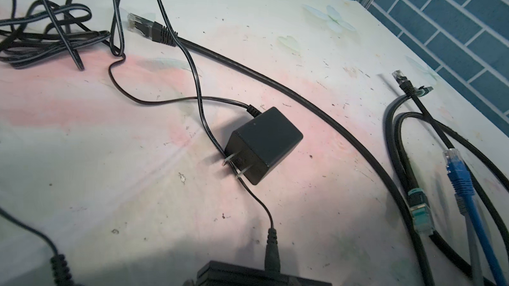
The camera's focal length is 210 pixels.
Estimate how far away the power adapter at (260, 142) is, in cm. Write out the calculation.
Real size ≈ 5.4 cm
Edge pixels: (236, 166), (286, 118)
Size in the image = √((286 - 236)² + (166 - 118)²) = 69 px
Depth = focal length · real size / size in the image = 210 · 5.4 / 69 = 16.4 cm
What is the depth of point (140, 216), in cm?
12.3
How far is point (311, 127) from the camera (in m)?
0.221
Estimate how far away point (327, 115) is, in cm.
23.4
